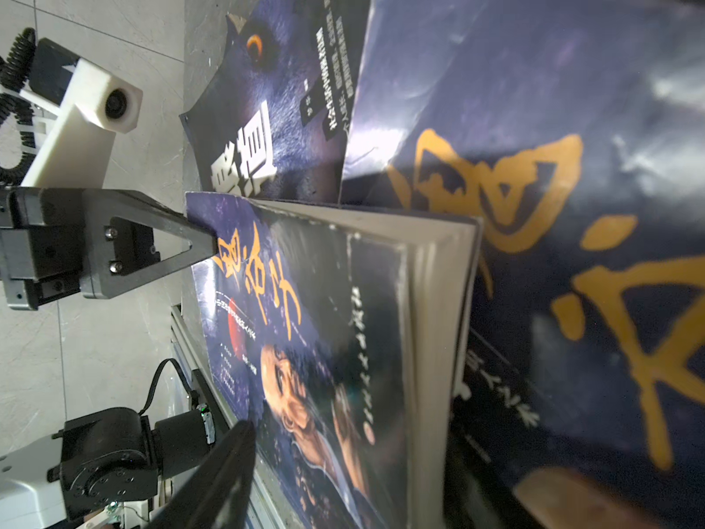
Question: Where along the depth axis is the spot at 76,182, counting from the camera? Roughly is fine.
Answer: 18 centimeters

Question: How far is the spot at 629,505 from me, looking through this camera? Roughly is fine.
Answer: 6 centimeters

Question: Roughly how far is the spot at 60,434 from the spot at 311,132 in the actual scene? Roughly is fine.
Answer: 41 centimeters

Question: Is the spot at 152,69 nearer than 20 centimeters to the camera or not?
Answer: No

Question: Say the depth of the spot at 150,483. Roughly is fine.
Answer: 31 centimeters

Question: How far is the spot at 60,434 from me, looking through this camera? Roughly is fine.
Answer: 31 centimeters

